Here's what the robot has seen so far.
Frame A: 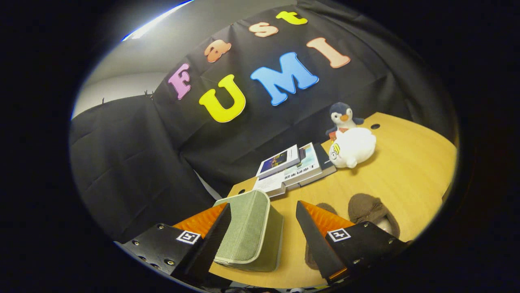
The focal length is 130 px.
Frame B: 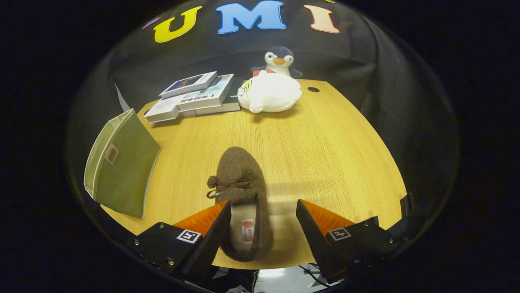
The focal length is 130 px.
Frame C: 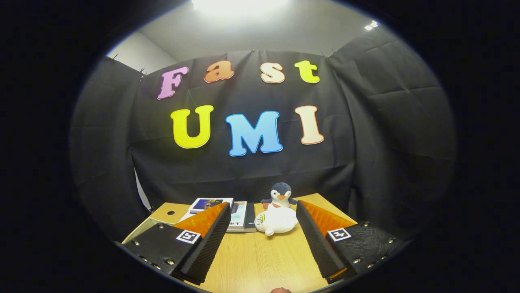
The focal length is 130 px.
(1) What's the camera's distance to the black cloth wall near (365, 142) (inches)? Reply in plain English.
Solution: Depth: 27.4 inches.
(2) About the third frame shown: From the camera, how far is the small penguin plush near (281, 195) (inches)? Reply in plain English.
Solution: It's roughly 23.3 inches from the lens.
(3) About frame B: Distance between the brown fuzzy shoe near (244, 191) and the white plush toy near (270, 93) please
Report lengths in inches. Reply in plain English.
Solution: Around 11.3 inches, point to point.
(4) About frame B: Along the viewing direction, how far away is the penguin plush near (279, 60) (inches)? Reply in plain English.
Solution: The depth is 13.6 inches.
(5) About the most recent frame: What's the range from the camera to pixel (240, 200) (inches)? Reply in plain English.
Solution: It's roughly 34.1 inches from the lens.
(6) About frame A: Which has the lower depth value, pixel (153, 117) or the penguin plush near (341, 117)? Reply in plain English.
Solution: It looks like the penguin plush near (341, 117) is nearer.
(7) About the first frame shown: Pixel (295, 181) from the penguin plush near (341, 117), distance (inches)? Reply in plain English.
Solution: ~14.3 inches
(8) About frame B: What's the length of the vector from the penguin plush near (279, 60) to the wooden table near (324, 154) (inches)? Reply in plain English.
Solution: They're about 14.8 inches apart.
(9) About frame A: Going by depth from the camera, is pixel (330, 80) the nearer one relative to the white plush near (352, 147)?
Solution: No.
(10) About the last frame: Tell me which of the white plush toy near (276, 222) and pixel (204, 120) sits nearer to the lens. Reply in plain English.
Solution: The white plush toy near (276, 222) is closer.
